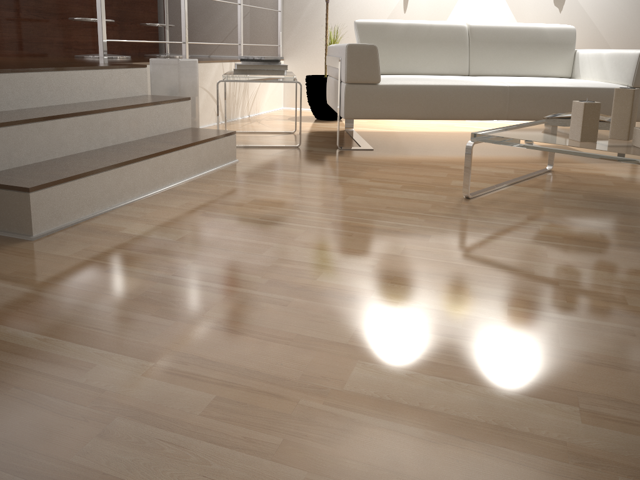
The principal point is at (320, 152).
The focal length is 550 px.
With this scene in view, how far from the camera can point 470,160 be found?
6.68ft

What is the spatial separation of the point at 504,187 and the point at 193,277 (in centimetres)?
144

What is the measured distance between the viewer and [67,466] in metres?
0.72

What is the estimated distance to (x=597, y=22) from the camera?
4062 mm

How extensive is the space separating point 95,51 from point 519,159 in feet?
11.3

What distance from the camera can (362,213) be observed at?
6.12 ft

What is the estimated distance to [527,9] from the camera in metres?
4.21

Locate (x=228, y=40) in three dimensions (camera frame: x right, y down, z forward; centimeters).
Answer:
(-86, -105, 511)

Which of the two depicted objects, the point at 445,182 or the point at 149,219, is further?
the point at 445,182

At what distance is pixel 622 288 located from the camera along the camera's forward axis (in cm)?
131

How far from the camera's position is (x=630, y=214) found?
6.30 ft

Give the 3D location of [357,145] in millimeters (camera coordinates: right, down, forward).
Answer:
(217, -41, 3187)

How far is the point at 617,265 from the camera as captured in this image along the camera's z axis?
1.45m

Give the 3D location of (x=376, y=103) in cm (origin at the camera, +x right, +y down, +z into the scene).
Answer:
(30, -26, 285)

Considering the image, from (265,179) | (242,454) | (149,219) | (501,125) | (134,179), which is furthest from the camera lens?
(501,125)

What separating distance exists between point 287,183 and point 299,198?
0.23 metres

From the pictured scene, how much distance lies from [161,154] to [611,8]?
11.5 ft

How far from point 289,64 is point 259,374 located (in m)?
4.18

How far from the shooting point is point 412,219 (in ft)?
5.95

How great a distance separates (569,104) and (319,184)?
1.57 meters

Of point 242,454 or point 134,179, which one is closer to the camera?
point 242,454

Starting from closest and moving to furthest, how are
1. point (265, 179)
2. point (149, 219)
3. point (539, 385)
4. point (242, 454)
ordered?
point (242, 454) → point (539, 385) → point (149, 219) → point (265, 179)

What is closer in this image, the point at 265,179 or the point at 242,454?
the point at 242,454
